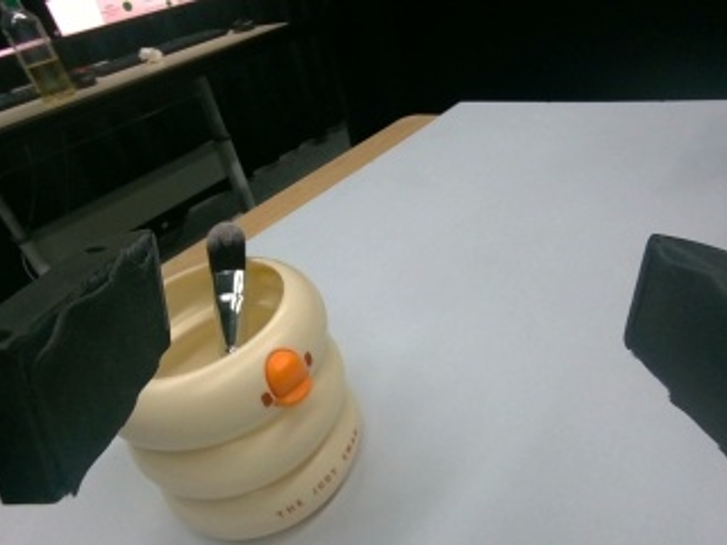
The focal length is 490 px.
<question>Of the brush at (226, 282) and the holder at (244, 437), which lies nearer to the camera?</question>
<answer>the holder</answer>
<question>How far back from the lens is the small orange beak at (287, 375)? A rough figure will do. Write numbers in words.</question>
<answer>eighteen centimetres</answer>
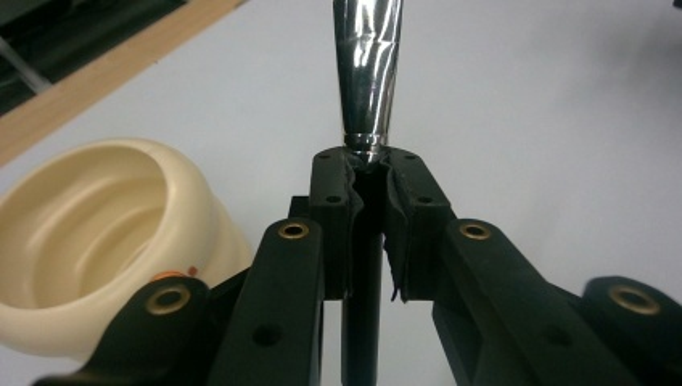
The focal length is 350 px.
<question>Of pixel (254, 192) and the bowl at (97, 242), which lies nearer to the camera?</question>
<answer>the bowl at (97, 242)</answer>
<question>How far back from the lens is pixel (373, 205)? A rough figure will do. Write numbers in words.</question>
<answer>ten centimetres</answer>
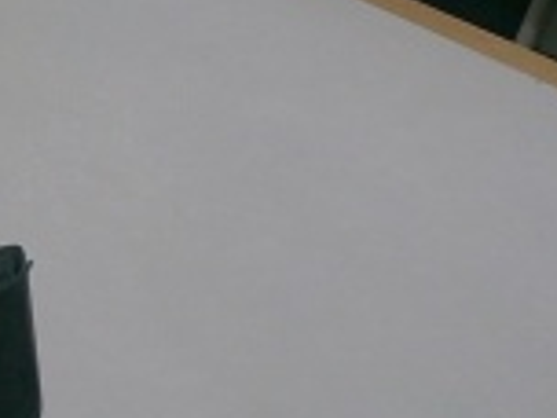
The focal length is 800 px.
<question>Of pixel (423, 137) and pixel (419, 236), which lies nearer to the camera?</question>
<answer>pixel (419, 236)</answer>
<question>How far back from the lens is pixel (547, 375)? A rough figure will do. Write numbers in words.</question>
<answer>twenty-four centimetres</answer>
